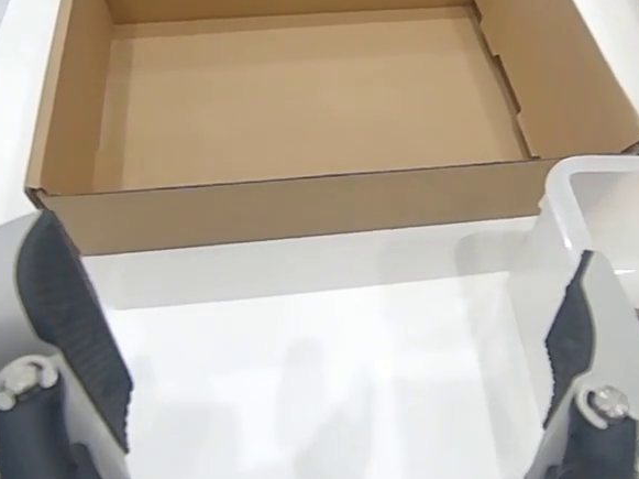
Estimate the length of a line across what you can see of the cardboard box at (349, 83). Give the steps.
Actual size ≈ 31.5 cm
Edge pixels: (43, 98), (609, 71)
Size in pixels = sqrt((609 - 43)^2 + (98 - 71)^2) = 567 px
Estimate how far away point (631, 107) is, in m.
0.281
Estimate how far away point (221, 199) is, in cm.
26.9
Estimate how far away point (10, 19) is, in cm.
40.6
